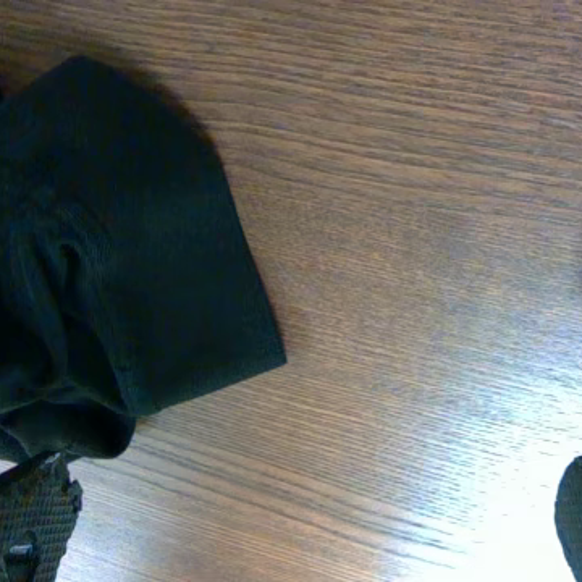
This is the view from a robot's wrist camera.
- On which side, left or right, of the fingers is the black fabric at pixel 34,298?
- left
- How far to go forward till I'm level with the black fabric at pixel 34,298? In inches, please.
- about 4.4 inches
